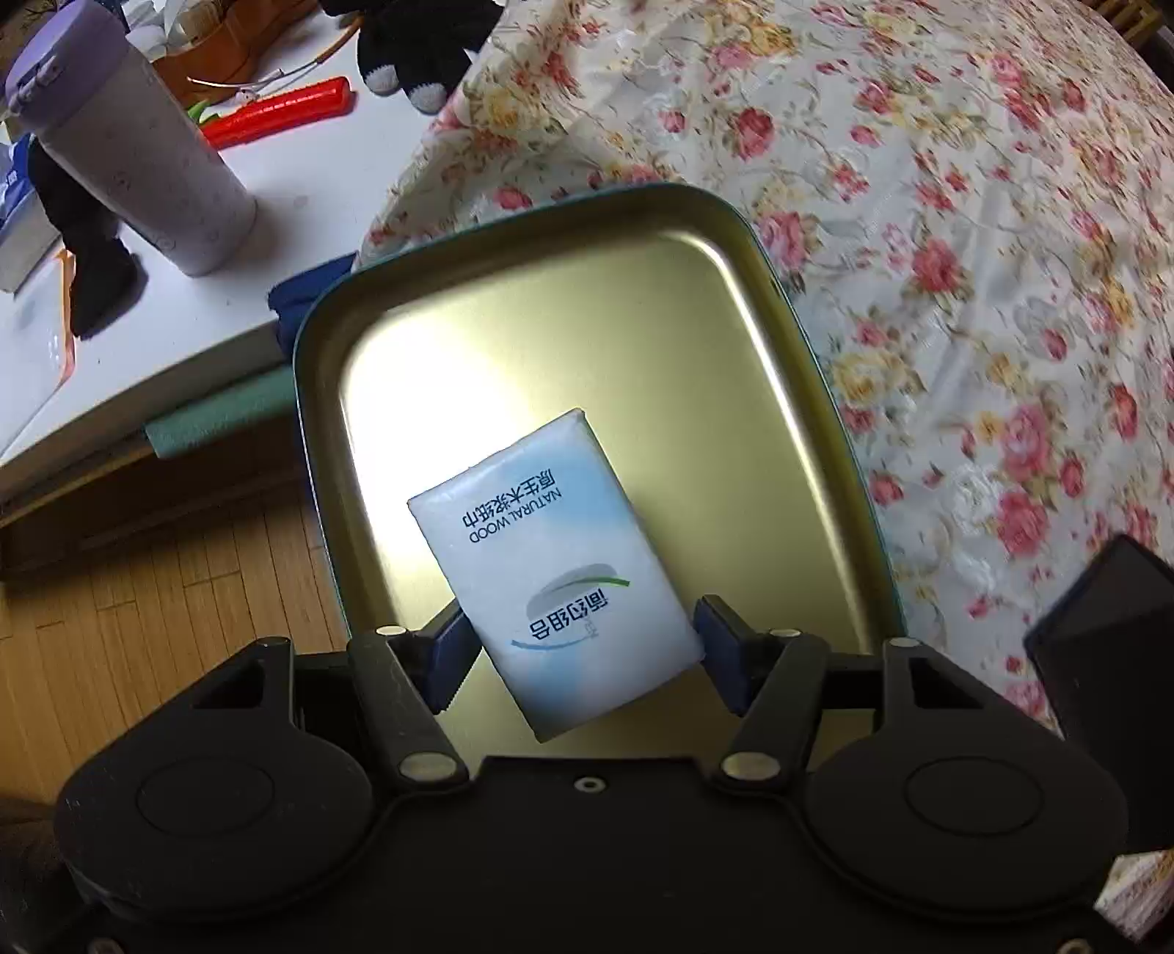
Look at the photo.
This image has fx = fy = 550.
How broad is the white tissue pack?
About 1.8 inches.
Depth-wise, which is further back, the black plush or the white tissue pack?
It would be the black plush.
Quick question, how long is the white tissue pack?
Looks like 2.6 inches.
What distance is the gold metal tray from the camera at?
Looks like 8.9 inches.
